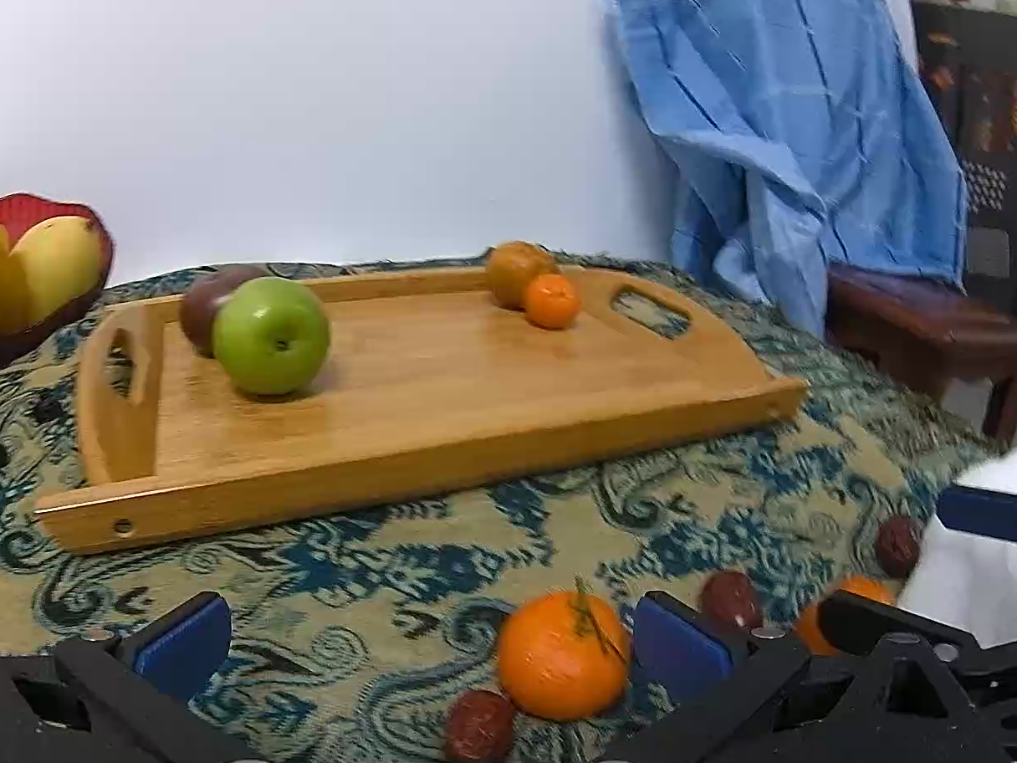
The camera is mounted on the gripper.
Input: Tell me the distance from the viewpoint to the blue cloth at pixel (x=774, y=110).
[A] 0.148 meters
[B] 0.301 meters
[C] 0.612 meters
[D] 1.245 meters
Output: C
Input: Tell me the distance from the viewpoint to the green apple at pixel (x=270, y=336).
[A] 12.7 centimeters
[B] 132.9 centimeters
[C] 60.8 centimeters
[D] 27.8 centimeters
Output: D
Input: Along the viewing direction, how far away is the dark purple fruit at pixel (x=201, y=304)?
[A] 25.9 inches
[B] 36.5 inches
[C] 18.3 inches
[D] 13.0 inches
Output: D
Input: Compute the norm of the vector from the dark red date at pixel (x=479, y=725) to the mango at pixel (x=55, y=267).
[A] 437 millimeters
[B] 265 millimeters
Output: A
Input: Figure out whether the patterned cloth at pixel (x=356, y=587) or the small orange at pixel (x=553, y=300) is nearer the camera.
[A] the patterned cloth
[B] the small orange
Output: A
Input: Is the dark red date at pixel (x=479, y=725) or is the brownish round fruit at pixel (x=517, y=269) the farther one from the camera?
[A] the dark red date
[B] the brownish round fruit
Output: B
